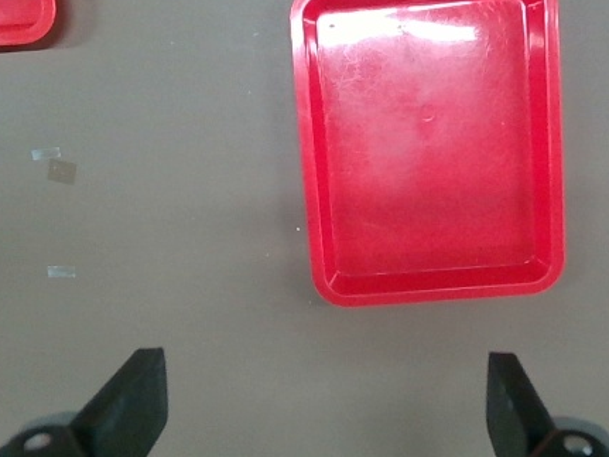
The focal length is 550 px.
> What move do the gripper fingers need, in their own frame, to reach the tray at [428, 71] (cm)?
8cm to the right, 11cm up, 42cm forward
